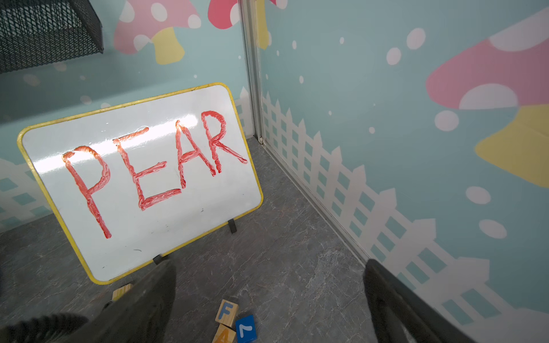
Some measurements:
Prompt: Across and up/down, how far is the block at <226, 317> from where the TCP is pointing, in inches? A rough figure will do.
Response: 3 inches to the left; 11 inches down

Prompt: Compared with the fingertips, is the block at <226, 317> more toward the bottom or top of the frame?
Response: bottom

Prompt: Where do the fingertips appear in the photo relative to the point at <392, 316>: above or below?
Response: above

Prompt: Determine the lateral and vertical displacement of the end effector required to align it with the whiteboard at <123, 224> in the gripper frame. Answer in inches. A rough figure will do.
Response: 11 inches to the left; 7 inches down

